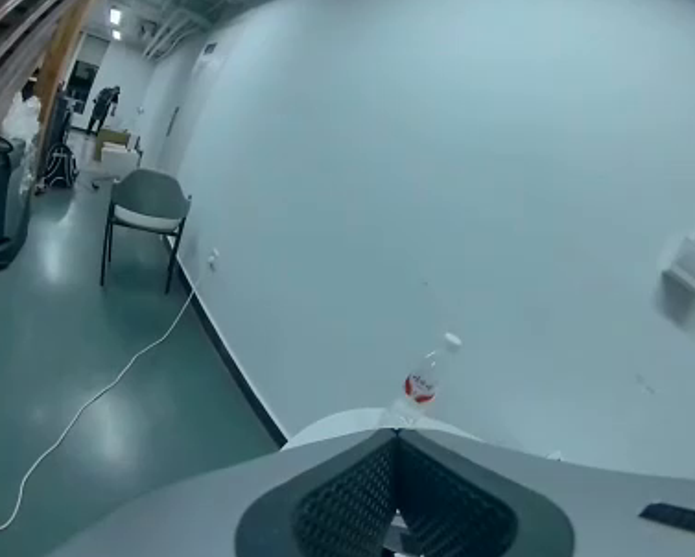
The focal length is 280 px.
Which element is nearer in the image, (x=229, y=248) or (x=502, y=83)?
(x=502, y=83)

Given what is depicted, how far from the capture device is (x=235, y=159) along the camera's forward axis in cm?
163.5

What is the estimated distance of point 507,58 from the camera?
599 millimetres

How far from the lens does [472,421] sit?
615mm

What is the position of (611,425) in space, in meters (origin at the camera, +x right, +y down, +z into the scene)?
(0.561, 0.326, 0.394)

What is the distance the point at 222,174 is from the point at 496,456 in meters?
2.03

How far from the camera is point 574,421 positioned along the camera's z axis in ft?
1.48

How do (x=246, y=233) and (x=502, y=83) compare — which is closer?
(x=502, y=83)

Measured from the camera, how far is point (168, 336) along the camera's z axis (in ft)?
5.26

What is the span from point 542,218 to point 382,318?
1.718 ft

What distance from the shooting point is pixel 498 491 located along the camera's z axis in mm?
54

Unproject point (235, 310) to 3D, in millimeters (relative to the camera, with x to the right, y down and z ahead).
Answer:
(-606, 169, 1482)

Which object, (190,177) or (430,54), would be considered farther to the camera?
(190,177)

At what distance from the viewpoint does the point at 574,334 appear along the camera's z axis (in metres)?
0.48

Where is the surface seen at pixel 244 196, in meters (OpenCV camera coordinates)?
(-0.569, -0.444, 1.495)

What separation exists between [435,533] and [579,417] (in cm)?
64.9

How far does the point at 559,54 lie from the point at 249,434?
1.86 meters

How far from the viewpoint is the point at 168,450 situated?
100.0cm

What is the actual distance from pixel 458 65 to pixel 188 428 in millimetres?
1771

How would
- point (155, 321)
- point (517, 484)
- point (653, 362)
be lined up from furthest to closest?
point (155, 321) > point (653, 362) > point (517, 484)

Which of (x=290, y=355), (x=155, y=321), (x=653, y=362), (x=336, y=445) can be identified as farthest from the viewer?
(x=155, y=321)

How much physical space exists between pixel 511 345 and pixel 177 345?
1.74 metres

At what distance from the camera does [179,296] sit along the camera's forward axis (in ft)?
6.60
